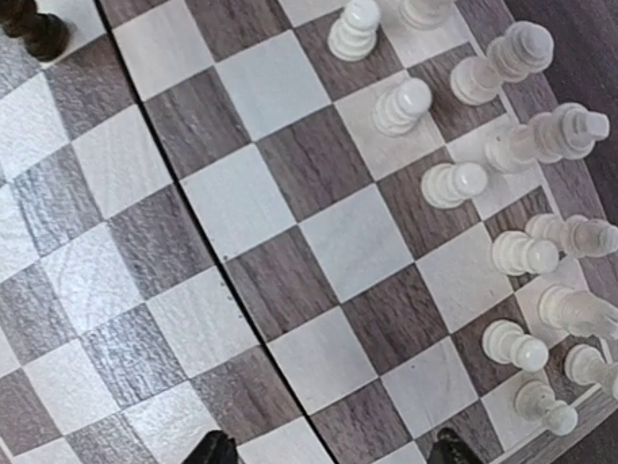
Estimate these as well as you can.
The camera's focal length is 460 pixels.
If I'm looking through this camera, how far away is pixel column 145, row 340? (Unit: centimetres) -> 14.8
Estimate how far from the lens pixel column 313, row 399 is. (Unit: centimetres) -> 15.3
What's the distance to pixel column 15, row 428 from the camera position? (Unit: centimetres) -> 14.5
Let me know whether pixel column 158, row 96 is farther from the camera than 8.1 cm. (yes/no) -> Yes
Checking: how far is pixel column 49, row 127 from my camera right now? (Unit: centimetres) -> 14.2
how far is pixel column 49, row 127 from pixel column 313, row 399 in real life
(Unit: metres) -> 0.133
